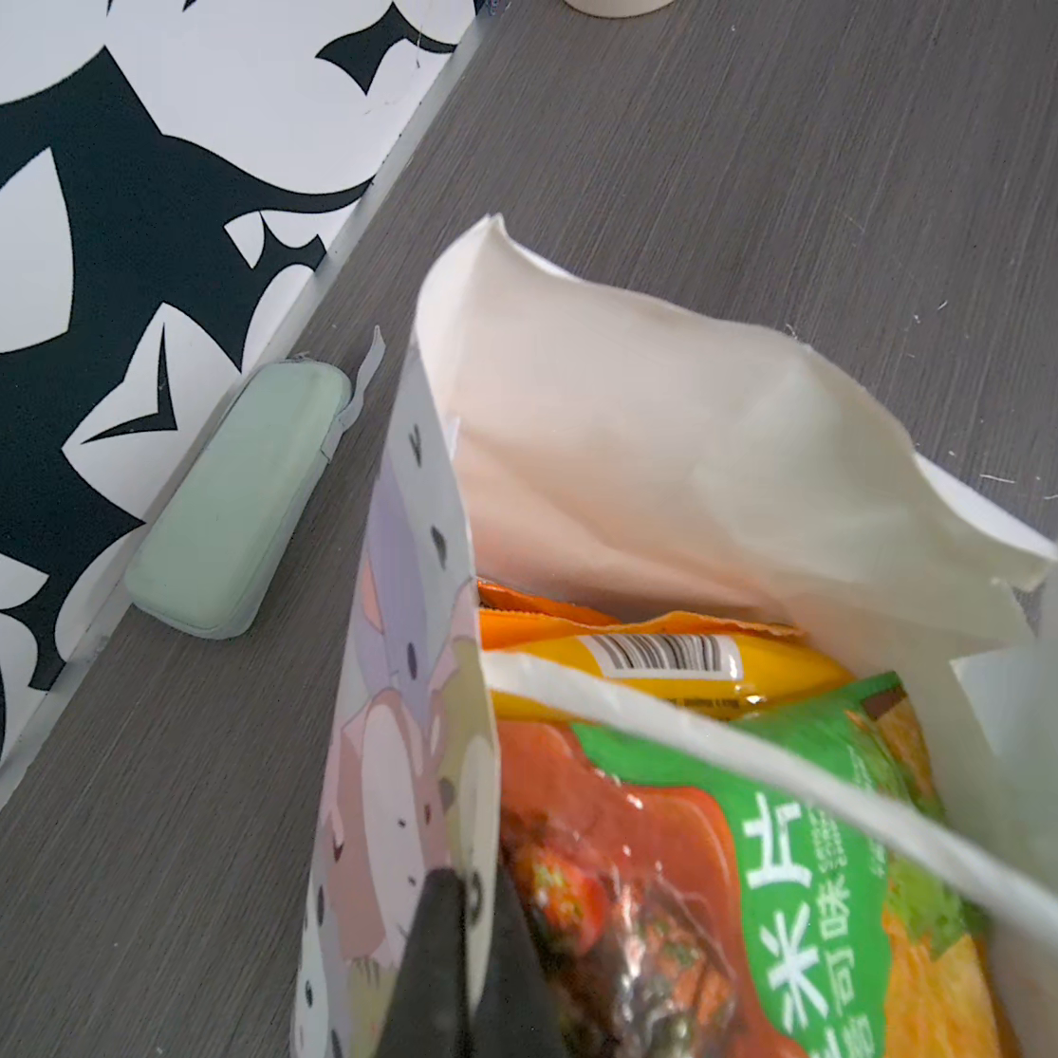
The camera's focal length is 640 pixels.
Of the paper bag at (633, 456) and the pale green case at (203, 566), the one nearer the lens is the paper bag.
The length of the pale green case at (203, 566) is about 17 centimetres.
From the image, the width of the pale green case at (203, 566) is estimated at 7 centimetres.
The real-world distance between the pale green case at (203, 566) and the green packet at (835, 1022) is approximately 34 centimetres.
